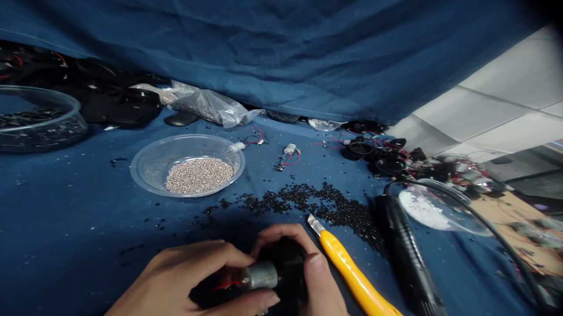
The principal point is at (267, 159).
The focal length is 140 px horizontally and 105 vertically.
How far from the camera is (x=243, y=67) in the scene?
34.2 centimetres

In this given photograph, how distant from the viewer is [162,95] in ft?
1.182

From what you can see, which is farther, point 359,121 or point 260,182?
point 359,121

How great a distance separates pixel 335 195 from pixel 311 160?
117 mm

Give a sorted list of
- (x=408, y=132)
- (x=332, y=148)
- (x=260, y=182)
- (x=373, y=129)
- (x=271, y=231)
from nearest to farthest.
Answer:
(x=271, y=231) → (x=260, y=182) → (x=332, y=148) → (x=408, y=132) → (x=373, y=129)

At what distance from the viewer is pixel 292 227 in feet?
0.492

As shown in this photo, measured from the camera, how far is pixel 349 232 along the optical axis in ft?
0.785

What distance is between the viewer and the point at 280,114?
1.531ft

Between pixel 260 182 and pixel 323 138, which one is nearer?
pixel 260 182

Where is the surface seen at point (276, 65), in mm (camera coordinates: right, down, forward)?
(21, -305, 344)

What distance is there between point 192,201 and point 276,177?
155 mm

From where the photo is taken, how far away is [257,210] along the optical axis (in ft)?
0.746

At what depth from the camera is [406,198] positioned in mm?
320

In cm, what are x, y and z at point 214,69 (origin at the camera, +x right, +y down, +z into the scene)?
(-13.1, -28.7, 34.0)

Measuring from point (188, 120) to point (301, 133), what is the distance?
314 mm

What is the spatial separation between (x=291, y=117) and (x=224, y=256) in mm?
478

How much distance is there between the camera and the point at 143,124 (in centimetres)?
29.8

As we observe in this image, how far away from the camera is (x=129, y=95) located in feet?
0.968

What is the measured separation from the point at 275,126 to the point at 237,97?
15.0 centimetres

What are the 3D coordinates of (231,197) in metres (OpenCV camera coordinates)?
(-0.061, 0.087, 0.233)

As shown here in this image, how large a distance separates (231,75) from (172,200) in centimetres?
39.0

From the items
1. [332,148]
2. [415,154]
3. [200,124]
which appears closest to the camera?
[200,124]

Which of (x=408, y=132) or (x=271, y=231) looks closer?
(x=271, y=231)
